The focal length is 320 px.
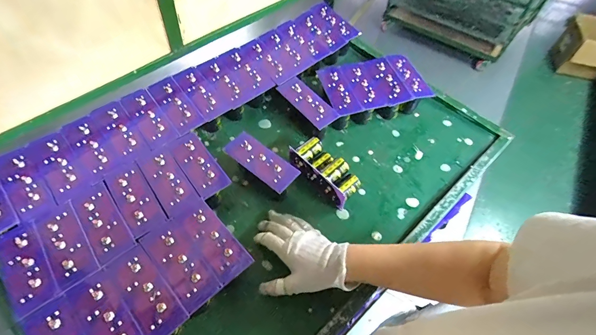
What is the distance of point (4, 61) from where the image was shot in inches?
16.69

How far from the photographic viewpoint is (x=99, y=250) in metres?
0.461

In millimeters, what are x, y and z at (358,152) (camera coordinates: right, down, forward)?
(120, -30, 634)

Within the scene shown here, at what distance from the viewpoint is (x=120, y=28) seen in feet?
1.637

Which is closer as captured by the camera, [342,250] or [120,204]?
[342,250]

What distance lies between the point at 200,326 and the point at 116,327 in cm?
10.4

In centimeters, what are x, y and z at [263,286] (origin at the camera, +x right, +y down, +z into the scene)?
(-5.0, 17.3, 46.4)

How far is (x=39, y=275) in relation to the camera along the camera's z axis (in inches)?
17.26

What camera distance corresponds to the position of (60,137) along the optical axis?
1.845 feet

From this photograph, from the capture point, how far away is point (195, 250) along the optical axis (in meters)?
0.461

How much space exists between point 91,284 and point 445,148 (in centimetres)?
65.5

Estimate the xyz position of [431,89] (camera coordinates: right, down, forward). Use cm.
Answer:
(28.9, -17.0, 69.0)

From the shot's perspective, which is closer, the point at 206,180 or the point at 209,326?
the point at 209,326

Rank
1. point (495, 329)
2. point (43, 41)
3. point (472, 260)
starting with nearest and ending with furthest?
point (495, 329) < point (472, 260) < point (43, 41)

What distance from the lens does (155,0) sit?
0.500 metres

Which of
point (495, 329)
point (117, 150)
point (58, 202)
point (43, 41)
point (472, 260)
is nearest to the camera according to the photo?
point (495, 329)

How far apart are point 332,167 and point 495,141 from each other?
360mm

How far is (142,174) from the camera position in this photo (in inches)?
21.04

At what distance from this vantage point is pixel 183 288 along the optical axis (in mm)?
432

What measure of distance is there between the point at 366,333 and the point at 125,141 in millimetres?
1163

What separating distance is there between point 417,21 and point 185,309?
8.128 feet

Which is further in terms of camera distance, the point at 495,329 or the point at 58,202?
the point at 58,202

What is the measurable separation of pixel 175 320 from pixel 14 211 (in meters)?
0.312
